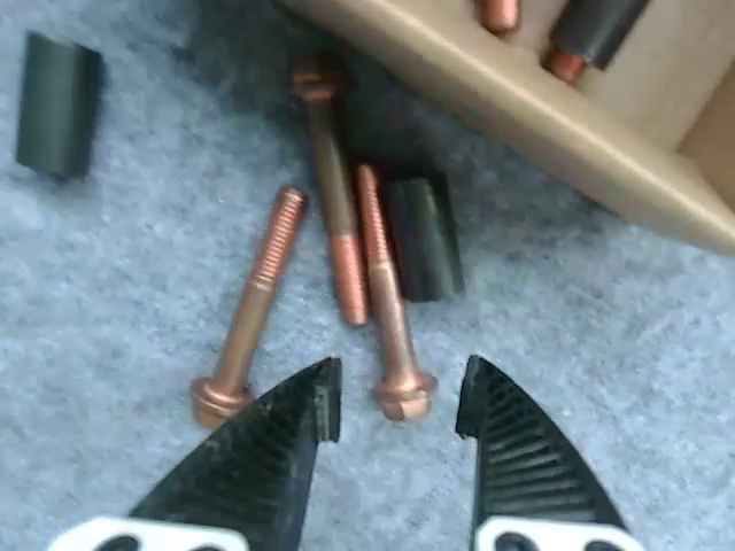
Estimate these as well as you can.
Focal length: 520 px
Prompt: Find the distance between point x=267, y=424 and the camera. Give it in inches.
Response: 4.0

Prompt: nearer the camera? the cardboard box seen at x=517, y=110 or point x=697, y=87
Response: cardboard box seen at x=517, y=110

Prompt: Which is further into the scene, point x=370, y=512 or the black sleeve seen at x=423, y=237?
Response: point x=370, y=512

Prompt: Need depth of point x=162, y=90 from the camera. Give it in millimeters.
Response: 148

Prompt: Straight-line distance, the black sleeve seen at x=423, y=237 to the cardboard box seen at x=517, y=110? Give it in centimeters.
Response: 5.0

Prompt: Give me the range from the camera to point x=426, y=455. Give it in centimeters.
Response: 17.0

